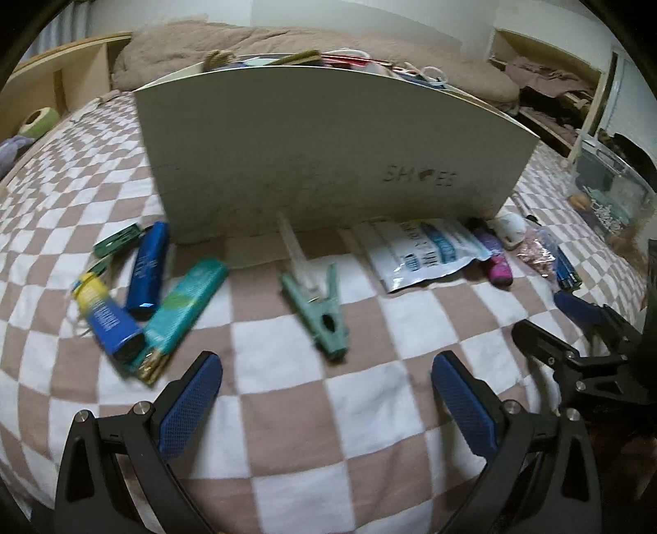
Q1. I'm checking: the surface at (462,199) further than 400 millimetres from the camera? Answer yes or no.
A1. no

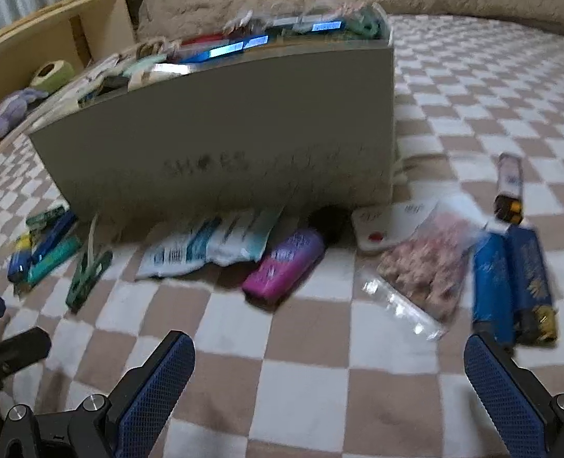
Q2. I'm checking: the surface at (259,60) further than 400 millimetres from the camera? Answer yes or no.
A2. no

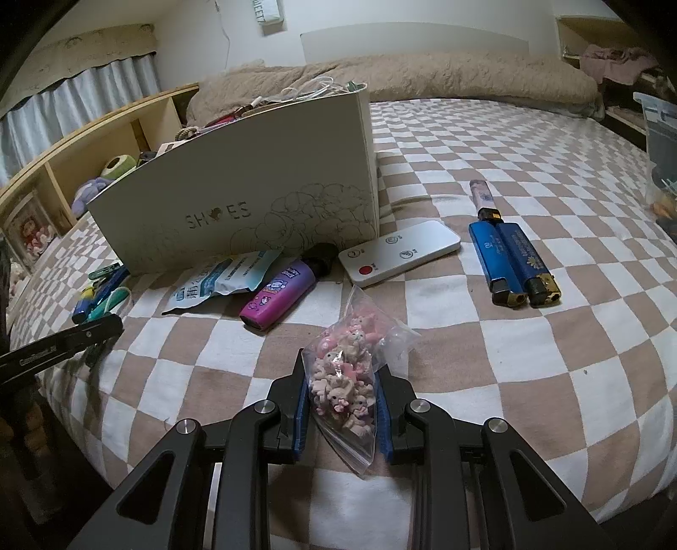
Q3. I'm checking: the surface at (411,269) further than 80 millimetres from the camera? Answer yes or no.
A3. yes

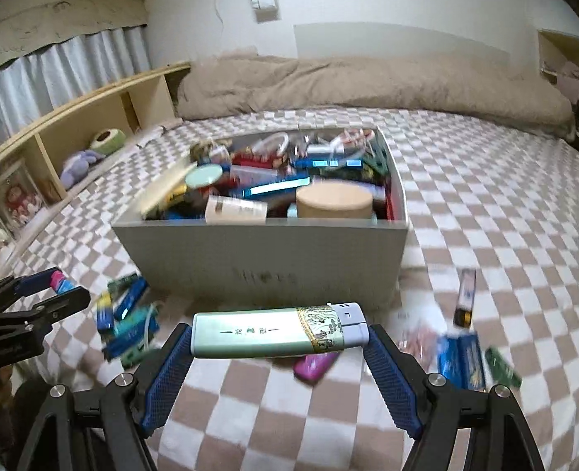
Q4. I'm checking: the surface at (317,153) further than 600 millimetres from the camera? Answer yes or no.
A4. no

